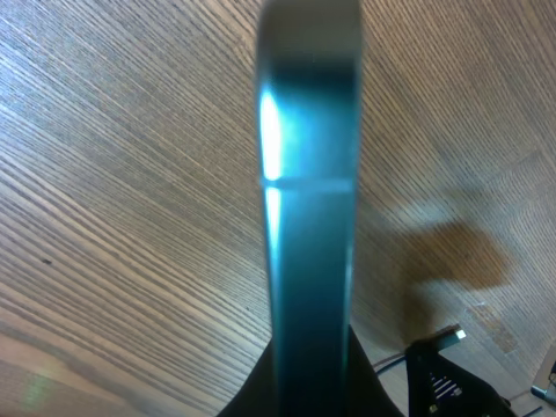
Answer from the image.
[request] Point 415,229 or point 61,111, which one's closer?
[reply] Point 61,111
[request] Farther one, point 373,177 or point 77,298?
[reply] Point 77,298
[request] the depth at point 490,370 (m)?
[reply] ~0.343 meters
[request] What's the range from the camera to point 11,74 (m)?
[reply] ~0.186 meters
[request] Taking 0.14 meters as the threshold, is point 151,240 beyond it from the camera? Reply YES or NO.
[reply] YES
